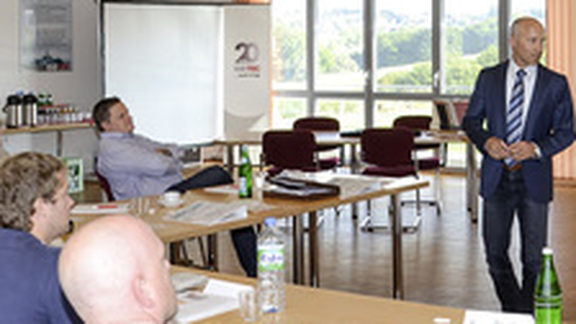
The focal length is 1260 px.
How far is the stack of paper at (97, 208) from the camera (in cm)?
607.8
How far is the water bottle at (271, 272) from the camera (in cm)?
393.6
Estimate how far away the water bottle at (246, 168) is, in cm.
655.5
